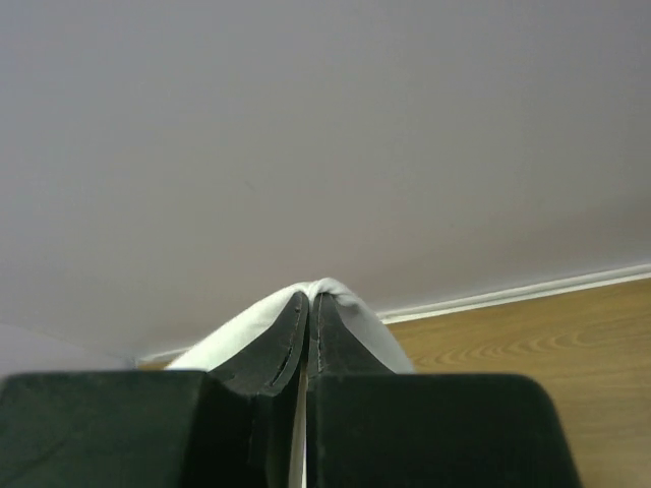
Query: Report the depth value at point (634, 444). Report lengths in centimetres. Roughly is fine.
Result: The camera is 40 centimetres from point (634, 444).
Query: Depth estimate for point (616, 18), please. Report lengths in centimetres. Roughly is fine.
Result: About 22 centimetres from the camera.
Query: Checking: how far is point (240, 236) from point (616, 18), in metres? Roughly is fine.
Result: I'd say 0.37 metres.
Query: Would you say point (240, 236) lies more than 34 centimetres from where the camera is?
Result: yes
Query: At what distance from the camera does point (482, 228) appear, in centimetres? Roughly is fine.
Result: Somewhere near 41 centimetres.
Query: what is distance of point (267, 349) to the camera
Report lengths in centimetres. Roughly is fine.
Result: Roughly 9 centimetres from the viewpoint.
